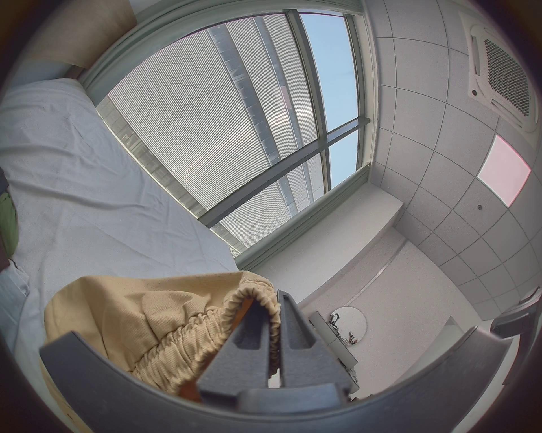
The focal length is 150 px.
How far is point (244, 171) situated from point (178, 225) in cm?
82.1

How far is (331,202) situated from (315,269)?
1039mm

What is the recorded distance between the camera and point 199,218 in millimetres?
1429

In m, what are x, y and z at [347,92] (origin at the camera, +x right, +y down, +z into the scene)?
(0.974, -1.589, 1.376)

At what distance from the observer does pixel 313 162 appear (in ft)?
5.71

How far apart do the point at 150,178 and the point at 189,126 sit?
47.0 cm

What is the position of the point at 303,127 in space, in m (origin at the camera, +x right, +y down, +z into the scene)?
(0.364, -0.981, 1.435)

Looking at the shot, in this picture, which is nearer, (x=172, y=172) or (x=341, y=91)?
(x=172, y=172)

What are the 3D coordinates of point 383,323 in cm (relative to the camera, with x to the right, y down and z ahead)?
(195.5, 184.9, 176.2)

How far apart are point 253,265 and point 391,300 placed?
254.1cm

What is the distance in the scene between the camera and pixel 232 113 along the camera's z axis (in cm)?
100.5

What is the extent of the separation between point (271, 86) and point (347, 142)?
1.43 m

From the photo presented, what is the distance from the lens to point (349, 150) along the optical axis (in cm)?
200.3

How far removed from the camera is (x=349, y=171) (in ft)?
7.64

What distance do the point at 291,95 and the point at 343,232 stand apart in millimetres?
1935

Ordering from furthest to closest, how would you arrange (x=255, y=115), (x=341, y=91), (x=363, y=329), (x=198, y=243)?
1. (x=363, y=329)
2. (x=341, y=91)
3. (x=255, y=115)
4. (x=198, y=243)

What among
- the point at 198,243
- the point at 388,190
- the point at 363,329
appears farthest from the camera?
the point at 388,190

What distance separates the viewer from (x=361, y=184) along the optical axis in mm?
2441

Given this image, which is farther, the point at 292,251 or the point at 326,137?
the point at 292,251

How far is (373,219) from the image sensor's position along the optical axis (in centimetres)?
207.2

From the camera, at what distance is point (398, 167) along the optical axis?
1.74 metres

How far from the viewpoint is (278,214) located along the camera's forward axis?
6.347ft

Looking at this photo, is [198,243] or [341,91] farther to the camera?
[341,91]
